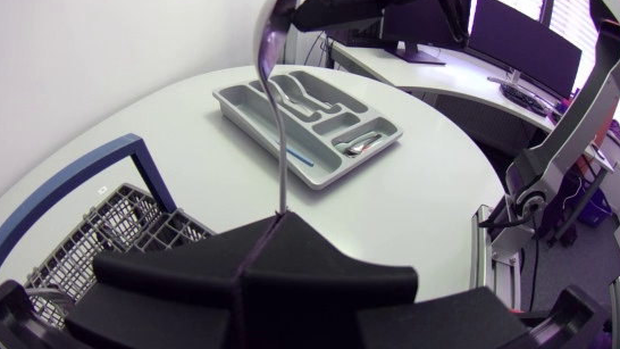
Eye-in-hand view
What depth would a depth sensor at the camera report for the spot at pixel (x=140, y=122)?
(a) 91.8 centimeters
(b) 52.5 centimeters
b
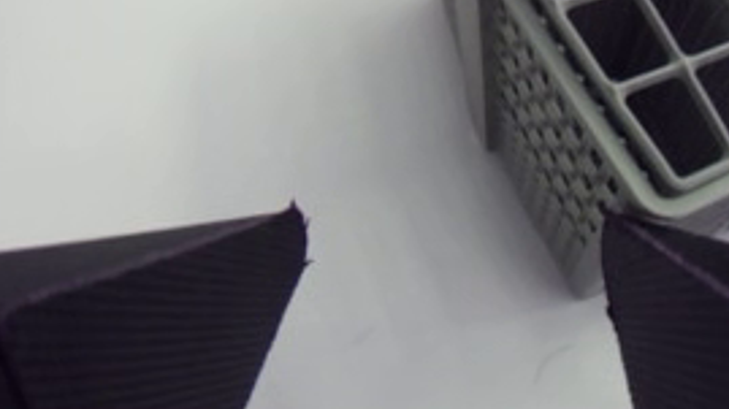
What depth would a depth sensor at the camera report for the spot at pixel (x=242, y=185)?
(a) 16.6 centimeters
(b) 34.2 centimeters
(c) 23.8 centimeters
c
